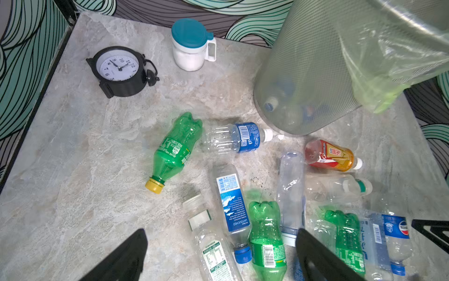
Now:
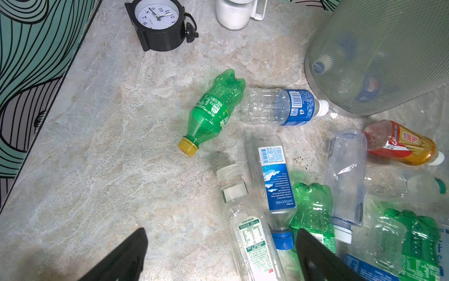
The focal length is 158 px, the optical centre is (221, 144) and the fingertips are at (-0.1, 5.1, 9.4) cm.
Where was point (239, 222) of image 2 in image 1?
[203, 247]
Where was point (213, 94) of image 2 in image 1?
[173, 136]
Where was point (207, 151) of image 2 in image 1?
[174, 185]
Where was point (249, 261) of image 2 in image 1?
[213, 280]
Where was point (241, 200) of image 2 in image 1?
[205, 227]
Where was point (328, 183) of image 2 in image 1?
[280, 196]
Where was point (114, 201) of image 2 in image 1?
[87, 248]
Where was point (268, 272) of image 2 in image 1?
out of view
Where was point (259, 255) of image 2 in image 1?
[221, 273]
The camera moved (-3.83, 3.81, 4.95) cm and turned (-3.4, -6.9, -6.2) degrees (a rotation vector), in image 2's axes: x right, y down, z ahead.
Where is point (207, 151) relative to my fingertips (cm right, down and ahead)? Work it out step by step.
Match in image 1: (174, 185)
Lens distortion: small, but non-square pixels can throw off triangulation
Depth by eye: about 29.5 cm
Right of the camera = (x - centre x) * depth / focal length = (207 - 221) * 29.5 / 158 = -2.6 cm
Down from the camera = (y - centre y) * depth / focal length = (151 - 144) * 29.5 / 158 = 1.3 cm
Offset = (right, down, depth) - fingertips = (-2.6, 1.3, 29.5) - (-0.1, 5.1, 9.4) = (-2.5, -3.8, 20.1) cm
If I closed now, would that point be between the fingertips? no
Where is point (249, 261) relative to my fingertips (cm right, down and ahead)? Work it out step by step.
Match in image 1: (213, 280)
Lens distortion: small
Corrected for the turn = (213, 280) rotated by (3.4, 6.9, 6.2) degrees = (219, 263)
Shift in x = 219 - 249 = -30 px
Pixels from centre = 219 - 221 = -2 px
Depth = (focal length * move right - pixels from centre * move ahead) / shift = (158 * (-3.83) - (-2) * 4.95) / (-30) = (-605.14 - (-9.9)) / (-30) = -595.24 / (-30) = 19.8 cm
Right of the camera: about 3.5 cm
Down from the camera: about 13.7 cm
Offset = (right, down, depth) - fingertips = (3.5, 13.7, 19.8) - (-0.1, 5.1, 9.4) = (3.6, 8.6, 10.4) cm
If I closed now, would that point be between the fingertips? no
